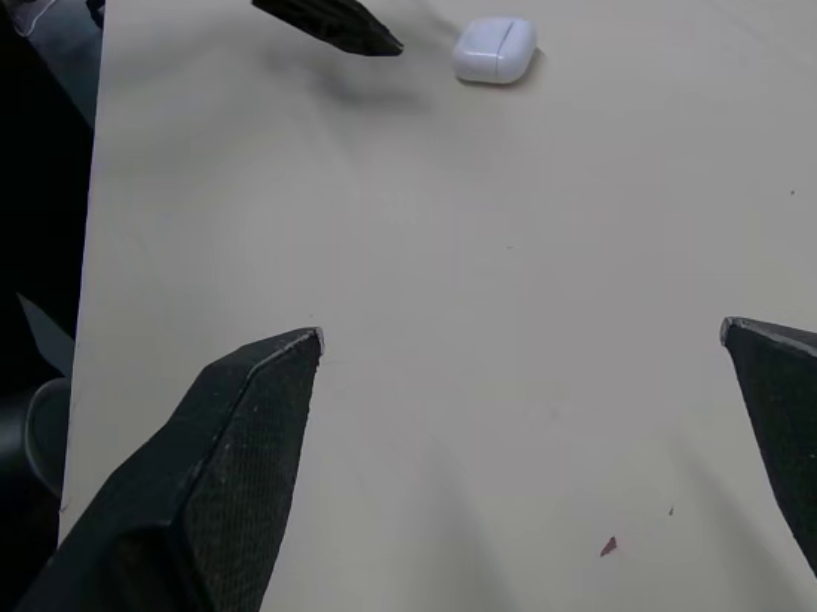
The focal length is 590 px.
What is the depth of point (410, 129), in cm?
31.0
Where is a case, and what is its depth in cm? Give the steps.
Pixel: (493, 49)
Edges: (453, 51), (535, 51)
Size in pixels = 535 - 453 = 82 px
True size: about 4.6 cm
Depth = focal length * true size / size in pixels = 590 * 4.6 / 82 = 33.1 cm
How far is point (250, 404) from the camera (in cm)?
7.2
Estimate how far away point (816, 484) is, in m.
0.076
